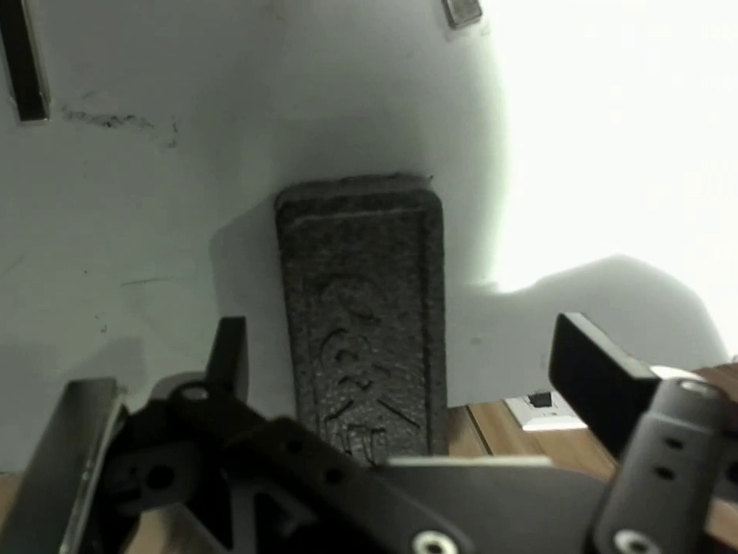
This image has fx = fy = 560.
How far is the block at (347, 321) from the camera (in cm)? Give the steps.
Actual span ≈ 4.7 cm
Endpoints: (287, 327), (444, 312)
Apparent span = √((444 − 287)² + (327 − 312)²) = 158 px
Distance = focal length × actual span ÷ apparent span = 560 × 4.7 ÷ 158 = 16.7 cm
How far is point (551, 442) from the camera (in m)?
0.69
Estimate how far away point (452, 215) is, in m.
0.20
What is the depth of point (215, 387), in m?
0.12
